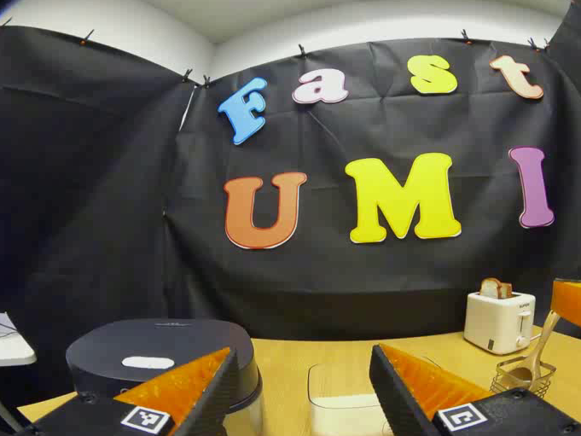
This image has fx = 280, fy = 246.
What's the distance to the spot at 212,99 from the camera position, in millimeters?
1103
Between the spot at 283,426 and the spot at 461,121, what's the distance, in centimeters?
94.6
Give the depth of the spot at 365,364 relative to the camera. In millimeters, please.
521
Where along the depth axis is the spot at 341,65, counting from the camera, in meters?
0.878
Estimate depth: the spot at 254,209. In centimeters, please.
89.6
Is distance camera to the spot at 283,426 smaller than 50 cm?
Yes.
